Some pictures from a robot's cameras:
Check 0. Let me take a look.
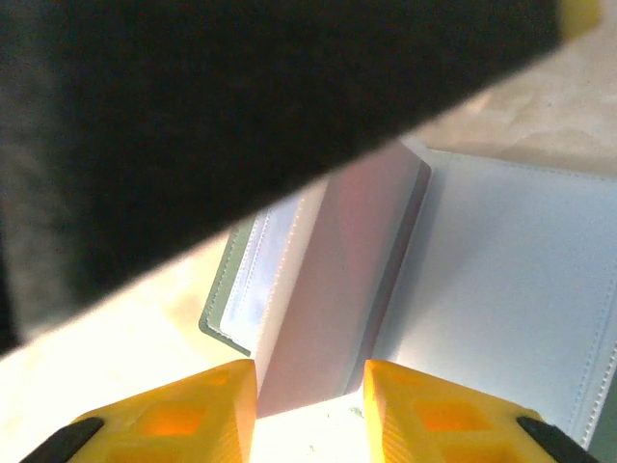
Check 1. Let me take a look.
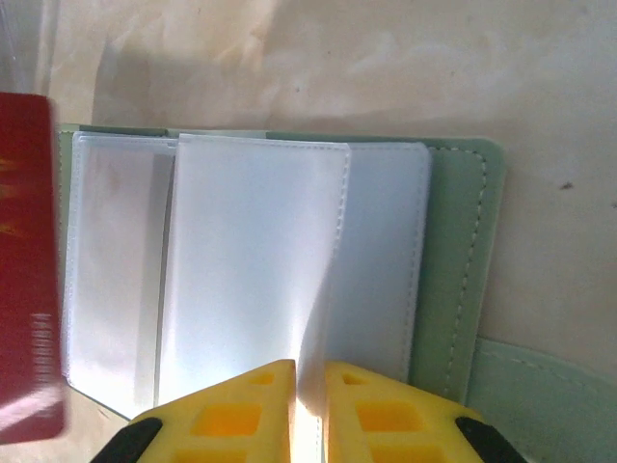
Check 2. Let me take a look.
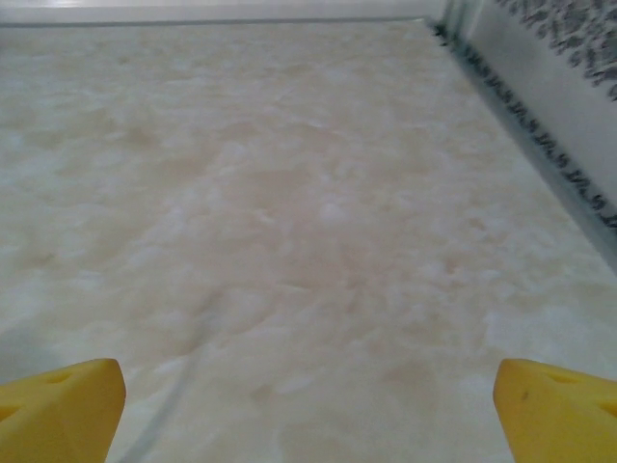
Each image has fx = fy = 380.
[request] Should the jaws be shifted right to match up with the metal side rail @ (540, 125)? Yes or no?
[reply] Yes
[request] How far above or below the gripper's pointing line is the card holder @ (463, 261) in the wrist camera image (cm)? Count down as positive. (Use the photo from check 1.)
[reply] -3.3
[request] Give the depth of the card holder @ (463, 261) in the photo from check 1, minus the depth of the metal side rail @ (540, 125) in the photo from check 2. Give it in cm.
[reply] -33.8
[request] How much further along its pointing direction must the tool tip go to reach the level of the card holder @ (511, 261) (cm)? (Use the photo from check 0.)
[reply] 3.4
